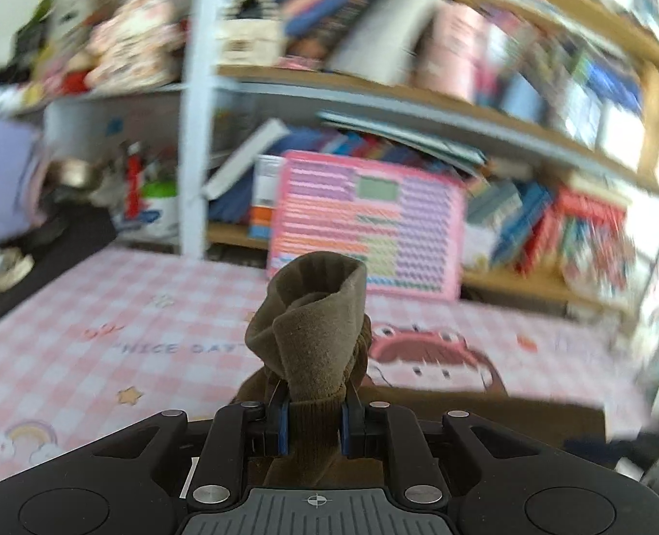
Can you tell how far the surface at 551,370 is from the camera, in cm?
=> ~43.5 centimeters
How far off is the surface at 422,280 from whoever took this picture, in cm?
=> ~57.7 centimeters
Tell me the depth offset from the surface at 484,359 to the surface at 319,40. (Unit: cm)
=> ~8.7 centimeters
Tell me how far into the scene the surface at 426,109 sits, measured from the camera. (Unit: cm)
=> ~60.5 centimeters
